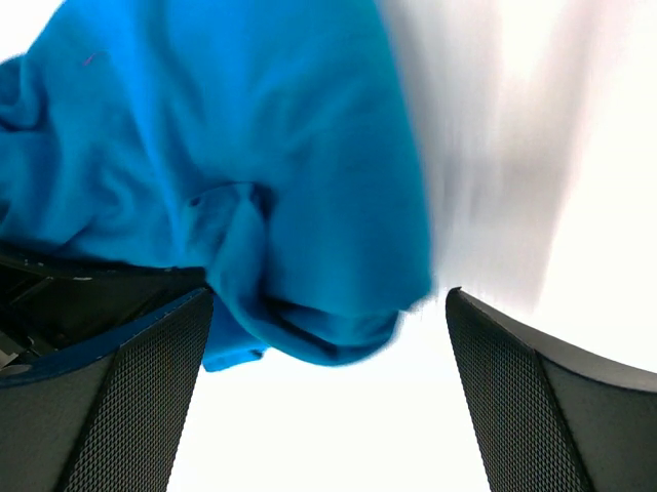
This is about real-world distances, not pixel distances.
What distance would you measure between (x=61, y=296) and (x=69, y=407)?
0.361 ft

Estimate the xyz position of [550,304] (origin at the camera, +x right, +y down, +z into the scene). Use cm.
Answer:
(9.2, 2.4, 16.8)

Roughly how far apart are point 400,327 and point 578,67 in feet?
0.43

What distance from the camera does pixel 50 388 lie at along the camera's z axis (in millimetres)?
65

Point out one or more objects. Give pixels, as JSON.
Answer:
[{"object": "blue t-shirt", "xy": [257, 154]}]

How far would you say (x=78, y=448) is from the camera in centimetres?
7.2

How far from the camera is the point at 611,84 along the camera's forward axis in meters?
0.14

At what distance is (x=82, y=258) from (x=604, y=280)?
219mm

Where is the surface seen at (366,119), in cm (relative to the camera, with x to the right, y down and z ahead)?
(1.3, -4.6, 14.5)

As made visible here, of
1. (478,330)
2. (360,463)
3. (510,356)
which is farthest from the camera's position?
(360,463)

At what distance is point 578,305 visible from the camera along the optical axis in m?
0.16

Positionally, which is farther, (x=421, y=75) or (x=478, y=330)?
(x=421, y=75)

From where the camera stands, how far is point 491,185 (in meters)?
0.17

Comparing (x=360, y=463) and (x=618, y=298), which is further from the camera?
(x=360, y=463)

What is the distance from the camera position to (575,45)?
14.4 centimetres

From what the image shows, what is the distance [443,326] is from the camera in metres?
0.19

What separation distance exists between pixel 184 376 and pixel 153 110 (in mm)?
106

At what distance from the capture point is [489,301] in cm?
17.9
